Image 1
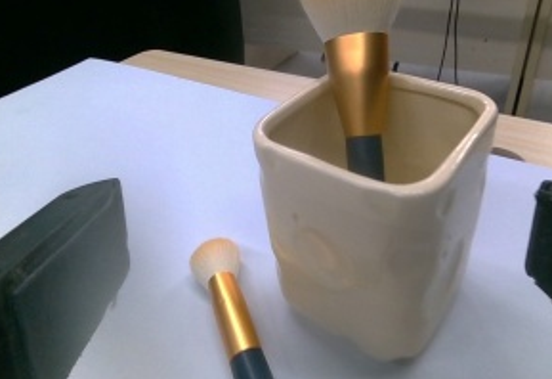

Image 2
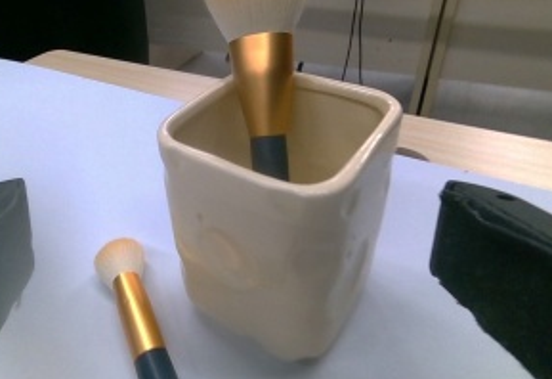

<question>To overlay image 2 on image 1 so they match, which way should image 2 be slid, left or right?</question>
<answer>right</answer>
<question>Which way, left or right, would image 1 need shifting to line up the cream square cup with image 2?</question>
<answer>left</answer>
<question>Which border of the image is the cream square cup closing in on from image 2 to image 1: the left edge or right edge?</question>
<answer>right edge</answer>
